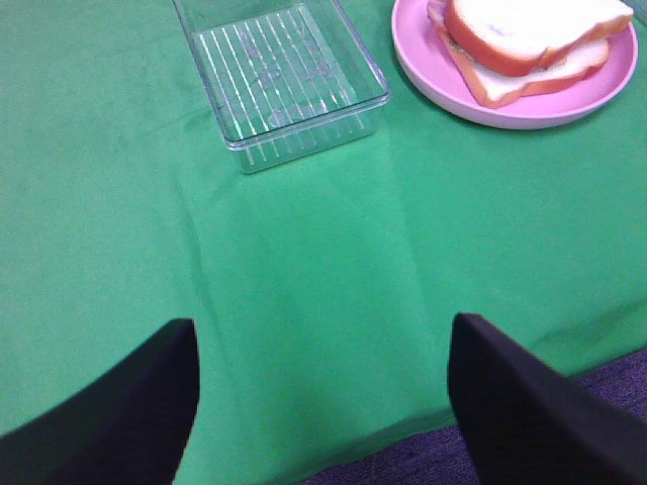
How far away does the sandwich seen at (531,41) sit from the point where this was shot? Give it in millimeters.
about 408 mm
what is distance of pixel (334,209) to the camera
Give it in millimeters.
about 390 mm
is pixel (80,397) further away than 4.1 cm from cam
yes
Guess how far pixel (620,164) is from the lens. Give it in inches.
about 16.1 in
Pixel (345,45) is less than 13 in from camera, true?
no
